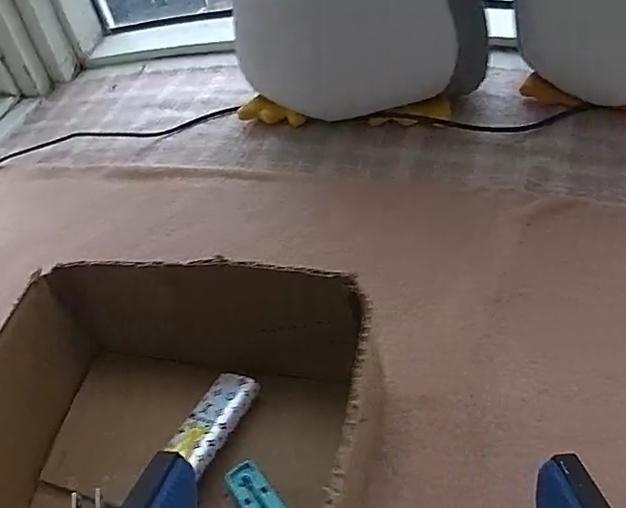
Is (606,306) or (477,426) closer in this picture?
(477,426)

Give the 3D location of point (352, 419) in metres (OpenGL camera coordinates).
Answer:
(0.012, -0.050, -0.172)

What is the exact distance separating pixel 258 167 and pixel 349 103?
74mm

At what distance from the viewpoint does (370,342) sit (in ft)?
0.63

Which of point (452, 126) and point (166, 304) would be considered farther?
point (452, 126)

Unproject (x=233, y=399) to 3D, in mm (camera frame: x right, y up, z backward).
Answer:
(-34, -61, -241)

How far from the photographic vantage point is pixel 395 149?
37.2 centimetres

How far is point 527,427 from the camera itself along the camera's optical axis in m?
0.22

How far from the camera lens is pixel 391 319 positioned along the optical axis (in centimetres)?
27.5

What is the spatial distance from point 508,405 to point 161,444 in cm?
15.3

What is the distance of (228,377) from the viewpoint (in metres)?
0.25

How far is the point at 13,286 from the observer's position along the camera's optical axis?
1.209 ft

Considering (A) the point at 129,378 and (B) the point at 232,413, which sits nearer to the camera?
(B) the point at 232,413

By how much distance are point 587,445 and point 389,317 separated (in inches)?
4.33

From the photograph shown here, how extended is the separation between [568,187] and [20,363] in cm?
30.4

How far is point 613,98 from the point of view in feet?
1.12

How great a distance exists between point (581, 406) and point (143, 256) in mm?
259

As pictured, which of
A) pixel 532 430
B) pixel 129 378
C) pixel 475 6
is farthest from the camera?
pixel 475 6

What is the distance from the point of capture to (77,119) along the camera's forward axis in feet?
1.72

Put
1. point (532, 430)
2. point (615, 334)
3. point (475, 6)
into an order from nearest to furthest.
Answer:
point (532, 430)
point (615, 334)
point (475, 6)

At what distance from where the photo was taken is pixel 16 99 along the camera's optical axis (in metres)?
0.59

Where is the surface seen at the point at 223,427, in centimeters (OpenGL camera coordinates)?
(-3.7, -7.1, -23.3)

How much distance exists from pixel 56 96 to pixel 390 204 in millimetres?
433
